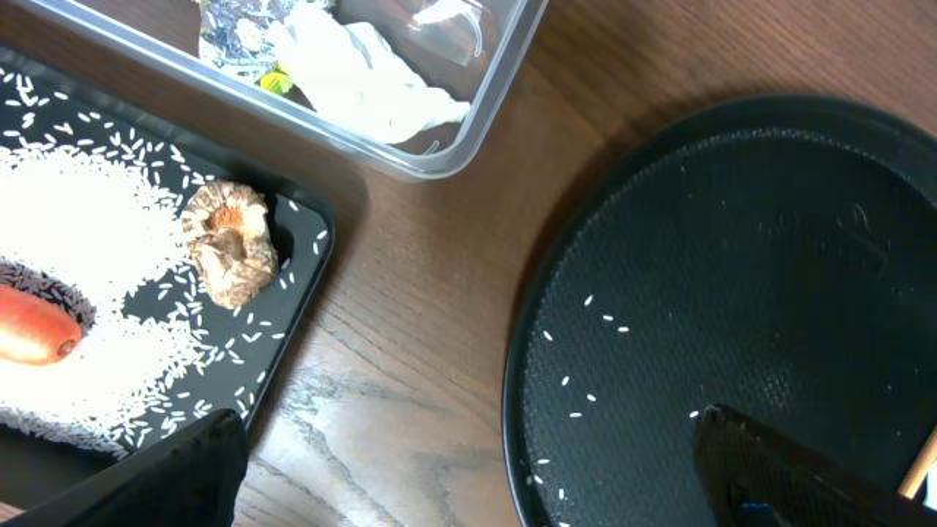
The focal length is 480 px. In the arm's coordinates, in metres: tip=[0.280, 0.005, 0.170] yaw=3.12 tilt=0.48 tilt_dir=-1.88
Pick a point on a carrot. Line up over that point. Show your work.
Carrot: pixel (40, 334)
Going straight down, the gripper lands at: (424, 323)
Error right in the picture: about -0.188 m
Error up in the picture: about -0.001 m
Picture right, in the arm's axes = (cos(yaw), sin(yaw)) = (cos(3.12), sin(3.12)) = (-1.000, 0.022)
Picture up, in the arm's axes = (-sin(yaw), cos(yaw)) = (-0.022, -1.000)
Move = error right * picture right + error up * picture up = -0.188 * (-1.000, 0.022) + (-0.001) * (-0.022, -1.000) = (0.188, -0.003) m
Goal = tip + move = (0.280, 0.005) + (0.188, -0.003) = (0.468, 0.002) m
Distance to move = sqrt(0.188^2 + (-0.003)^2) = 0.188 m
Already lined up (within 0.02 m)? 0.188 >= 0.02, so no
